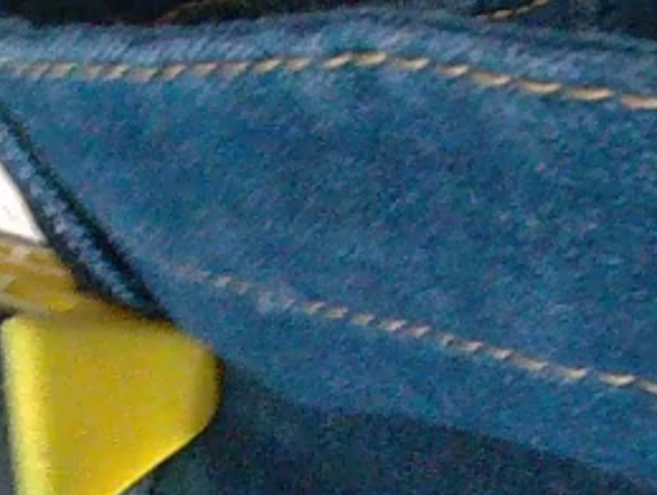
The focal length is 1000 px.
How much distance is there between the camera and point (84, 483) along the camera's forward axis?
0.14 meters

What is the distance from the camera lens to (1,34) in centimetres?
11.0

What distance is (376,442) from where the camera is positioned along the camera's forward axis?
145mm

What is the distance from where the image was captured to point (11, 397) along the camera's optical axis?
0.13 metres

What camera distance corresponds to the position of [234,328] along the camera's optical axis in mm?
128

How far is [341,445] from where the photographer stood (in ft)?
0.49

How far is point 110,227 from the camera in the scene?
0.13 meters

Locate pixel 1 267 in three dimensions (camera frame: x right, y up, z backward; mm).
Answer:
(-50, -3, -153)

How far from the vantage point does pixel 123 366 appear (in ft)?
0.47

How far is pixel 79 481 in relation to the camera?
0.14 meters
